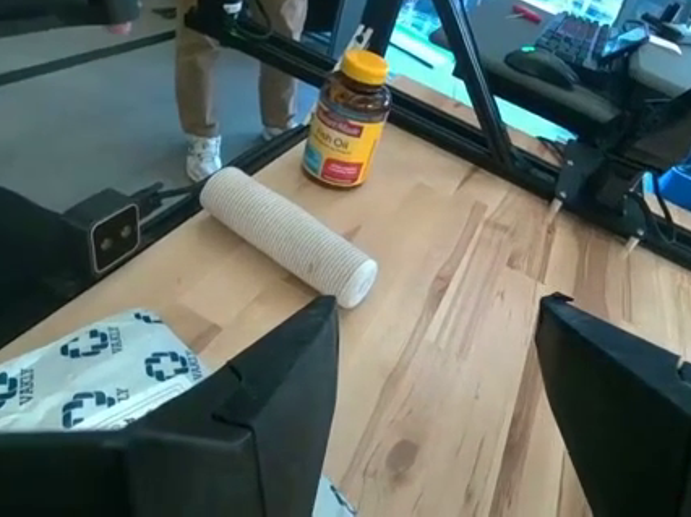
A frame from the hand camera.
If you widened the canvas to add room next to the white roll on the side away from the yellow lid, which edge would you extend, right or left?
left
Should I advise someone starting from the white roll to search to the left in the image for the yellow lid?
no
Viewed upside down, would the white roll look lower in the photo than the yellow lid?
no
